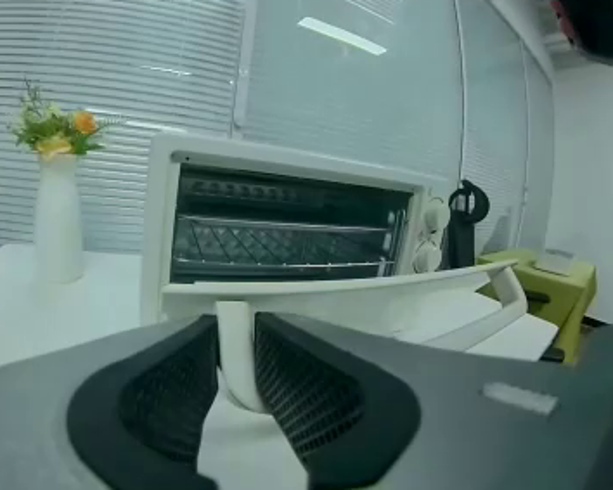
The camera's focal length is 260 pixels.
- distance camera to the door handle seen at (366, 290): 0.160 m
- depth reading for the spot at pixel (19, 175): 0.364 m
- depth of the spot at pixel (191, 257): 0.258 m
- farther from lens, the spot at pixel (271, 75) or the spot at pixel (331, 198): the spot at pixel (271, 75)
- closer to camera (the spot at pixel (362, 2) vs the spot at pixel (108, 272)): the spot at pixel (108, 272)
